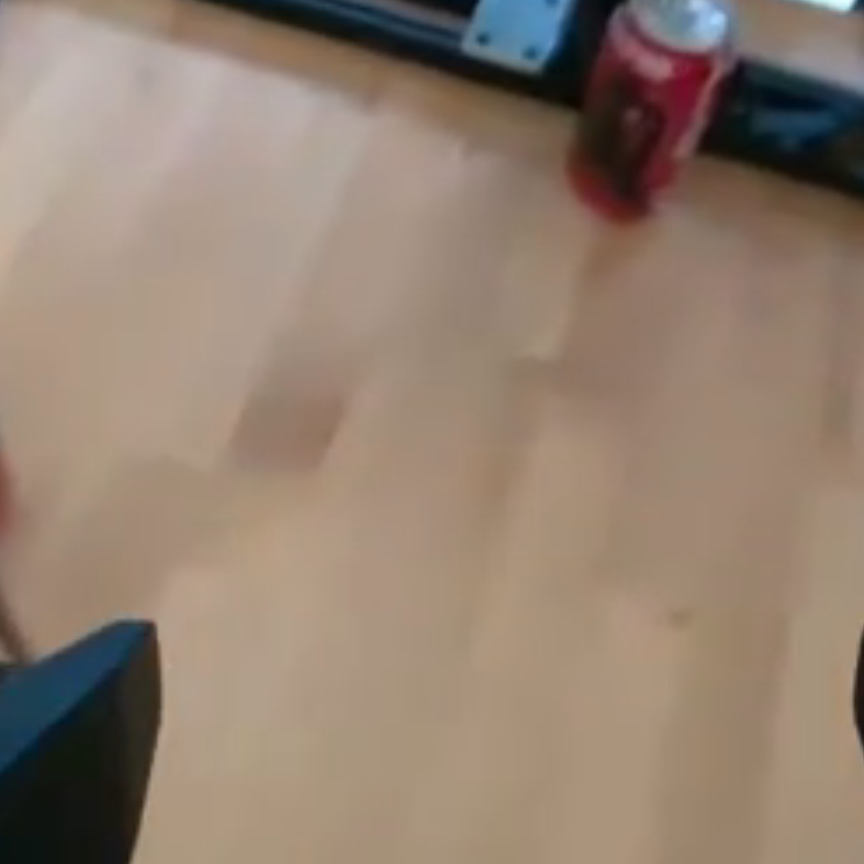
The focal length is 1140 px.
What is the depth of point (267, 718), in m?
0.484
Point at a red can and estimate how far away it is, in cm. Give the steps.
Position in the image: (666, 57)
Edge pixels: (591, 70), (707, 119)
Size in pixels = √((707 − 591)² + (119 − 70)²) = 126 px
True size ≈ 6.5 cm
Depth = focal length × true size / size in pixels = 1140 × 6.5 / 126 = 58.8 cm
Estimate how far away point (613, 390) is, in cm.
59.0
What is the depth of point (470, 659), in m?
0.508
